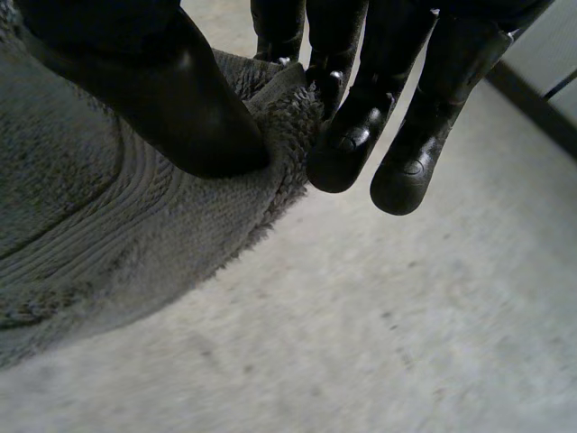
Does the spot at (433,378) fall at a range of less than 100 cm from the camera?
yes
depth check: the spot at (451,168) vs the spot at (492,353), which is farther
the spot at (451,168)
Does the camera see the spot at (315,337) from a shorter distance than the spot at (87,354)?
no
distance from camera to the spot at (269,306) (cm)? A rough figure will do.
56 cm
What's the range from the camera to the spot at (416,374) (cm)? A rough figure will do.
61 cm
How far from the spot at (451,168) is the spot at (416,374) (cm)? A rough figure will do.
57 cm
